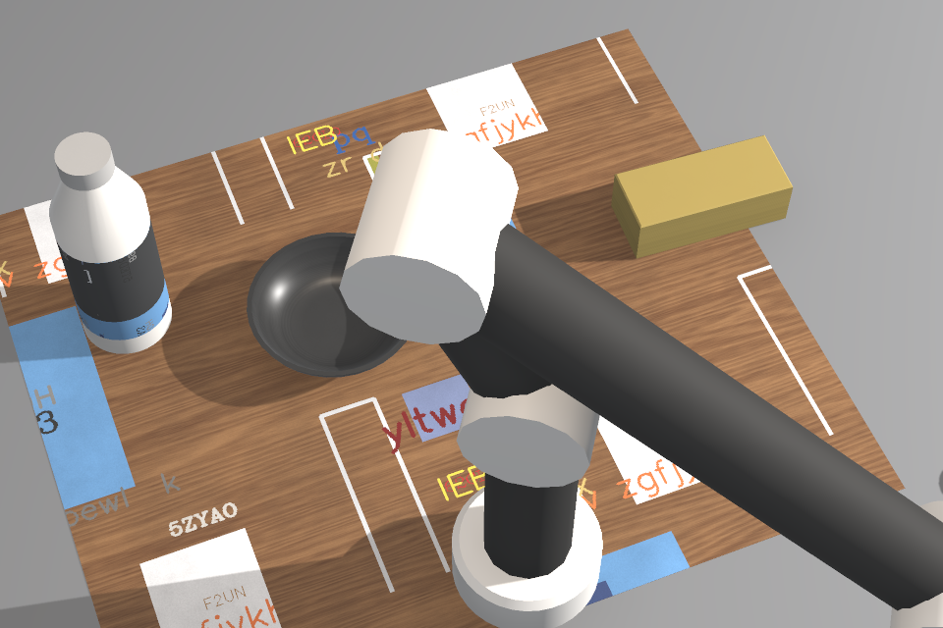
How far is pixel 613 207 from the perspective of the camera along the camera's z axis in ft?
3.72

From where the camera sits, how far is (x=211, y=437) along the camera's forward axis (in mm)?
1044

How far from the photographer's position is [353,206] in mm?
1139

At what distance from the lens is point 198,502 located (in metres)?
1.02

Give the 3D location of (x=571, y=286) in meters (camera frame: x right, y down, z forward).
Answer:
(0.042, -0.012, 0.765)

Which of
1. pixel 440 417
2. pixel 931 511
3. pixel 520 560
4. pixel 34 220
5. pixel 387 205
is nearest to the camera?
pixel 387 205

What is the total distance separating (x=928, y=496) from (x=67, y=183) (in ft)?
1.67

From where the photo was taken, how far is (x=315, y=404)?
3.467 ft

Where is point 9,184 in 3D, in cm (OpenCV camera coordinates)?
(-29.3, -8.2, 114.8)

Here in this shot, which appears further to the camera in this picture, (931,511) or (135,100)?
(135,100)

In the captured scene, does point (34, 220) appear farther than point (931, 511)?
Yes

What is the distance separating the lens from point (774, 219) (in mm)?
1130

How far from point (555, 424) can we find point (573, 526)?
0.16 meters

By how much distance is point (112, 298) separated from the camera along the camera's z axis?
3.374 feet

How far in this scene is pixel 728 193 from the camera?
110.3 centimetres

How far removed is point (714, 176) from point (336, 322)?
24.9 centimetres

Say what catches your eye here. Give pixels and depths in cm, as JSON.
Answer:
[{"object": "bottle", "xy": [108, 247], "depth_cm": 99.0}]

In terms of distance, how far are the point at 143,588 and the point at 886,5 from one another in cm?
63.8
